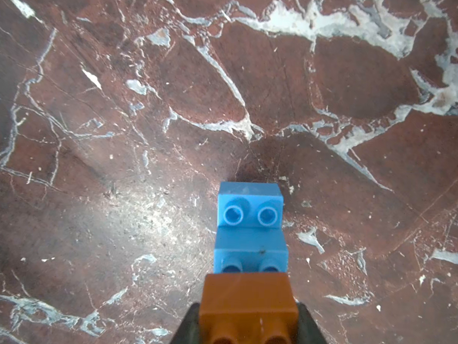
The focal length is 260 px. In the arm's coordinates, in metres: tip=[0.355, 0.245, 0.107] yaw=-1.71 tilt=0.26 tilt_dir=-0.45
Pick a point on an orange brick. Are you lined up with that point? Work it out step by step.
Orange brick: at (248, 309)
Going straight down, the gripper lands at: (247, 316)
Gap right in the image ≈ -0.001 m
Gap up in the image ≈ 0.013 m
Image right, in the arm's axes = (cos(yaw), sin(yaw)) = (cos(-1.71), sin(-1.71)) = (-0.139, -0.990)
Image up, in the arm's axes = (-sin(yaw), cos(yaw)) = (0.990, -0.139)
Move = gap right × image right + gap up × image up = -0.001 × (-0.139, -0.990) + 0.013 × (0.990, -0.139) = (0.013, -0.001) m
Target = tip + move = (0.355, 0.245) + (0.013, -0.001) = (0.368, 0.244) m
Length of the move = √(0.013² + (-0.001)²) = 0.013 m
Lined up (within 0.02 m)? 0.013 < 0.02, so yes
